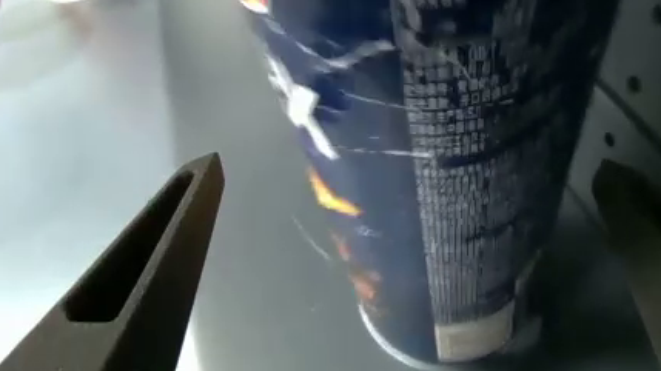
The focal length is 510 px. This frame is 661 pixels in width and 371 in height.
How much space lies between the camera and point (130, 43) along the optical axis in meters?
0.376

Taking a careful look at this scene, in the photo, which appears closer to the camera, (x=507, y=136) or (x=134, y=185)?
(x=507, y=136)

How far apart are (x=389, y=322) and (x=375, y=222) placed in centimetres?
6.9

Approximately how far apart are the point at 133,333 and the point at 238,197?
185 mm

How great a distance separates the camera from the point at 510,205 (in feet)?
0.334

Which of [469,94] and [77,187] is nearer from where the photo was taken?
[469,94]

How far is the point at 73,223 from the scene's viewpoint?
280mm

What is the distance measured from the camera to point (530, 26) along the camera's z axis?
0.220 feet

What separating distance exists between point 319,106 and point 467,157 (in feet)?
0.088

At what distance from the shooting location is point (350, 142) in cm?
8.7

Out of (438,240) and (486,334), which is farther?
(486,334)

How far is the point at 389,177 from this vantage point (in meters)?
0.091

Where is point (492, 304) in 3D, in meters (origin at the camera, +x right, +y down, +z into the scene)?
(0.045, 0.033, 0.137)

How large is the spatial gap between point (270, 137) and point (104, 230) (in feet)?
0.321

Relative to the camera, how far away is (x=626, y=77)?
0.146 metres

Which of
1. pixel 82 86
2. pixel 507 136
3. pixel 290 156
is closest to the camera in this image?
pixel 507 136

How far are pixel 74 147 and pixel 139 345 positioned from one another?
0.881ft

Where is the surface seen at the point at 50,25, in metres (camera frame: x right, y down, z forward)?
(-0.217, -0.125, 0.415)

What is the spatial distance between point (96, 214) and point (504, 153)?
24.7cm

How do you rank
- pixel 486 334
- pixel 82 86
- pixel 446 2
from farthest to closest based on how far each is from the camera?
pixel 82 86
pixel 486 334
pixel 446 2

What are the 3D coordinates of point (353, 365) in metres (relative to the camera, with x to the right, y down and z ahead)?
(0.010, 0.071, 0.199)

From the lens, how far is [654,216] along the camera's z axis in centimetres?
9.4

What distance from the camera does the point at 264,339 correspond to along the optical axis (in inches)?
8.45
